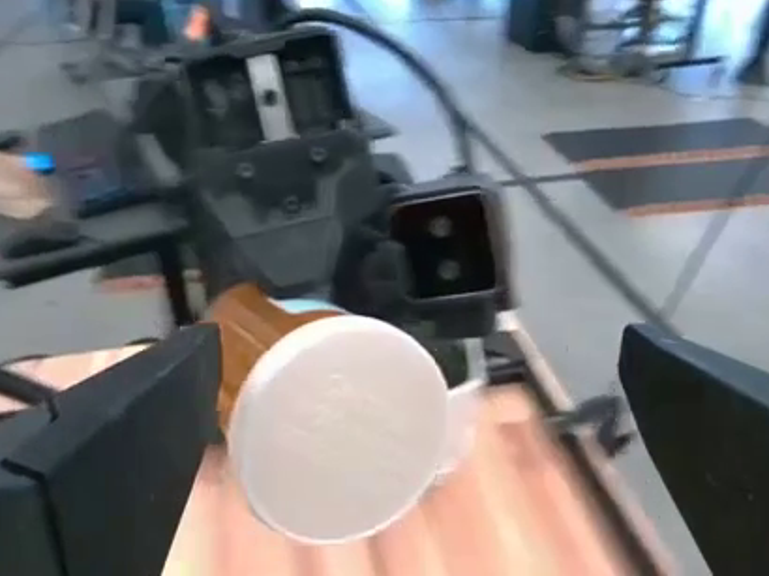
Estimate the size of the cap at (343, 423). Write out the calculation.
True span ≈ 4.4 cm
Opposite edges: (255, 512), (421, 346)
Span in the image = √((421 − 255)² + (512 − 346)²) = 235 px
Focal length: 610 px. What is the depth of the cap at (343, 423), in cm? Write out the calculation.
Depth = focal length × true span / span in the image = 610 × 4.4 / 235 = 11.4 cm
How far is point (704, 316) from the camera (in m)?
2.336
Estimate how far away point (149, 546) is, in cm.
7.9
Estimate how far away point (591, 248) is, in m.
2.779
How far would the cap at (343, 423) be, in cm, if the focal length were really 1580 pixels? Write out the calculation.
Depth = focal length × true span / span in the image = 1580 × 4.4 / 235 = 29.6 cm
